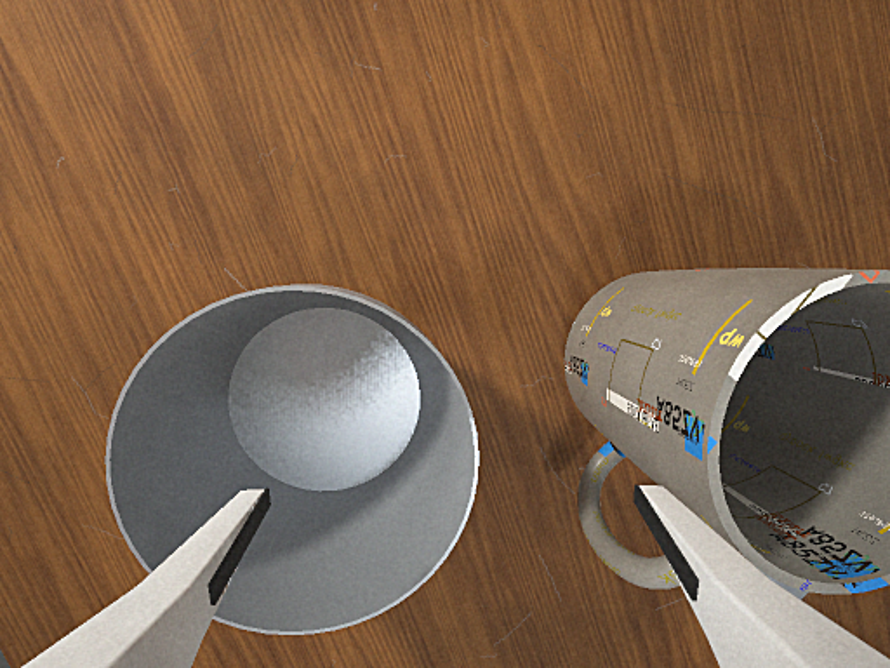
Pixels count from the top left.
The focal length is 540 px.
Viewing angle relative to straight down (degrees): 10
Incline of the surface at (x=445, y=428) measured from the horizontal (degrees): 80
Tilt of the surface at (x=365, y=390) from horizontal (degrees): 0
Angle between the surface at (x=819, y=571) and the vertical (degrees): 0
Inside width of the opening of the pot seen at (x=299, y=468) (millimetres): 115
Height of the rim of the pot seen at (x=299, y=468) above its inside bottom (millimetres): 83
